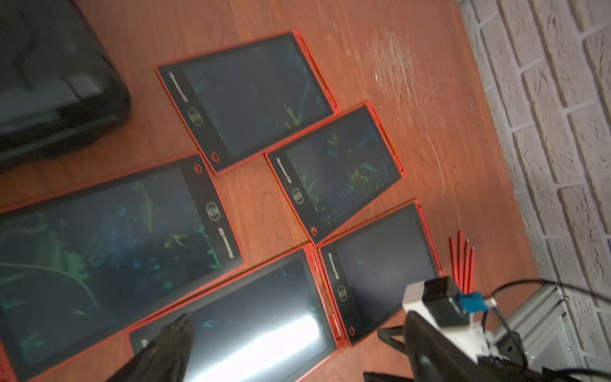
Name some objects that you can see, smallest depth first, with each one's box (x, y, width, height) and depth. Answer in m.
1. red LCD writing tablet: [0, 154, 243, 227]; 0.212 m
2. red LCD writing tablet: [130, 244, 215, 138]; 0.269 m
3. red LCD writing tablet: [157, 31, 180, 142]; 0.291 m
4. red LCD writing tablet: [266, 103, 137, 142]; 0.329 m
5. red LCD writing tablet: [320, 200, 122, 146]; 0.331 m

